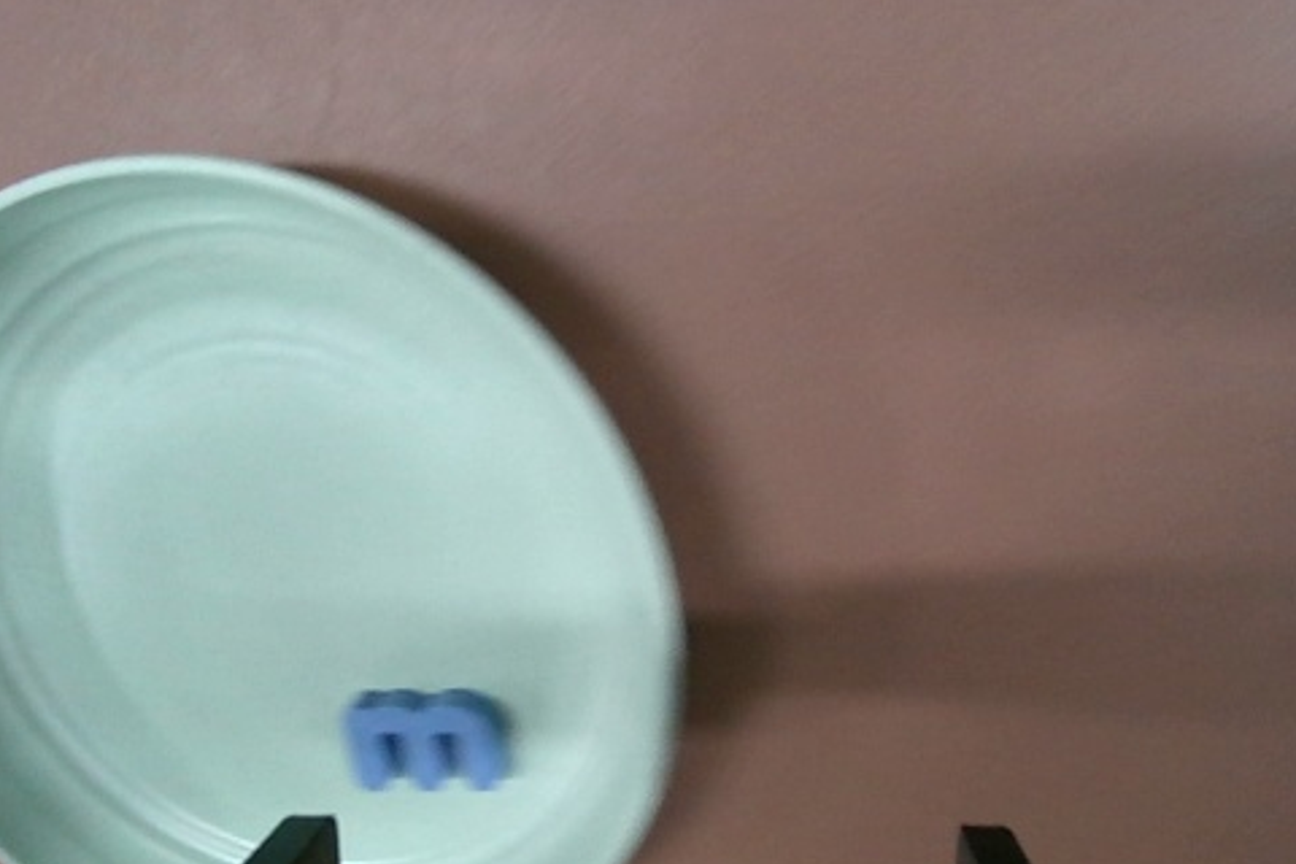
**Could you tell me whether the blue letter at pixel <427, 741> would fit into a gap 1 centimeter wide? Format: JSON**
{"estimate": false}

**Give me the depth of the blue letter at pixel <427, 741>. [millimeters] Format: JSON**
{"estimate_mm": 247}

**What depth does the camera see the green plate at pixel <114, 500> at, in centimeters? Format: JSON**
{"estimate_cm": 25.0}

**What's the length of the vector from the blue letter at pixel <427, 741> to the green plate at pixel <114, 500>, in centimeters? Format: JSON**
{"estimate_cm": 9.5}

